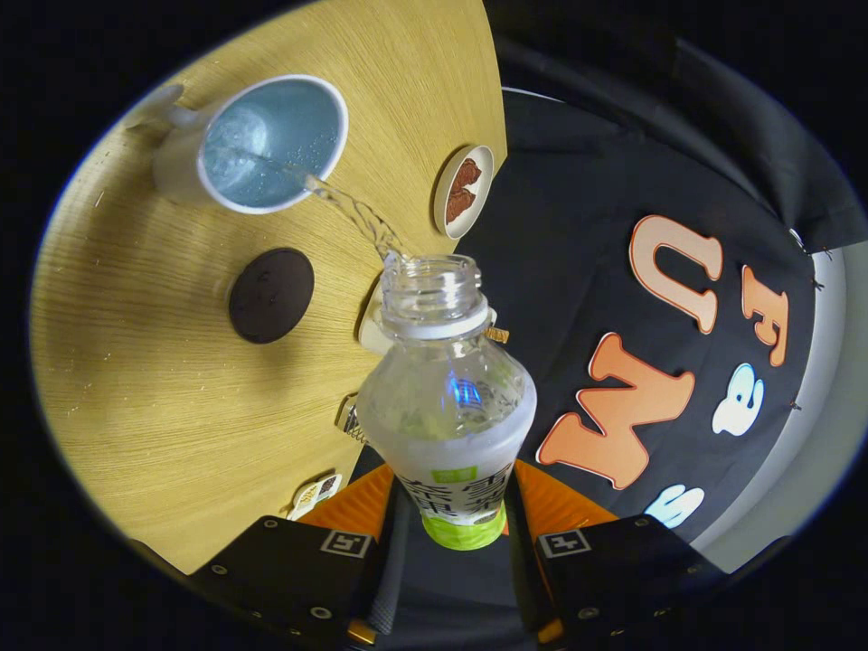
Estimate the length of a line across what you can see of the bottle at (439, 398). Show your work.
Real size ≈ 5.6 cm
Edge pixels: (363, 383), (533, 417)
Size in the image = sqrt((533 - 363)^2 + (417 - 383)^2) = 173 px
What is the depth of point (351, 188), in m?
0.267
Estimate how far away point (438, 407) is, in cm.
8.1
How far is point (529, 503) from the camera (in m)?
0.099
